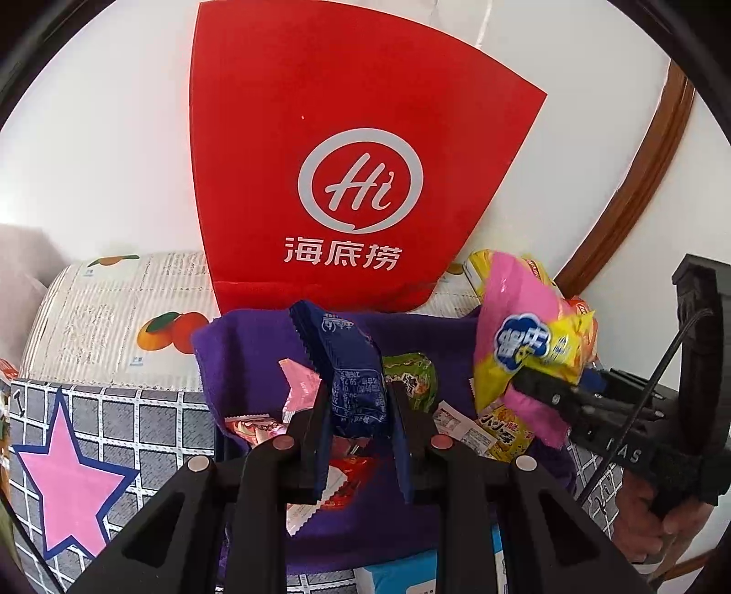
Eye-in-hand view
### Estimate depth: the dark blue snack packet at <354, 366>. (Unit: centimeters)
10.2

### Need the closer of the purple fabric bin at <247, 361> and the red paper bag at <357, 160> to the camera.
red paper bag

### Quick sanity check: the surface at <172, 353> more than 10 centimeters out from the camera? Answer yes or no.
yes

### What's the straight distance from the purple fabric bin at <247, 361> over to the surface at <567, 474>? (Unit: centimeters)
34.2

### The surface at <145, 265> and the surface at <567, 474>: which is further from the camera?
surface at <145, 265>

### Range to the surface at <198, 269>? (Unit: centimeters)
28.9

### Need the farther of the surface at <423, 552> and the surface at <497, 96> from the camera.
surface at <423, 552>

